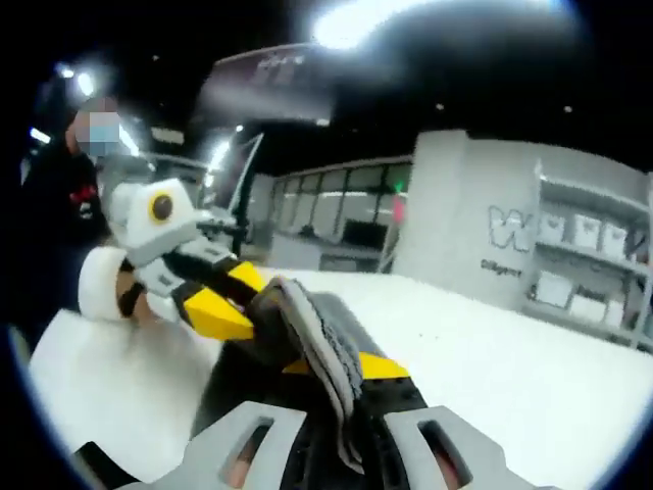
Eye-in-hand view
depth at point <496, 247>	2.03 m
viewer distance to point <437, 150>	2.43 m
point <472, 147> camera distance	2.23 m
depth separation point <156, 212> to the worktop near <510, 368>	0.11 m
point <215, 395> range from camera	0.14 m
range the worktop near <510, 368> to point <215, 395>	0.42 m
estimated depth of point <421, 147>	2.59 m
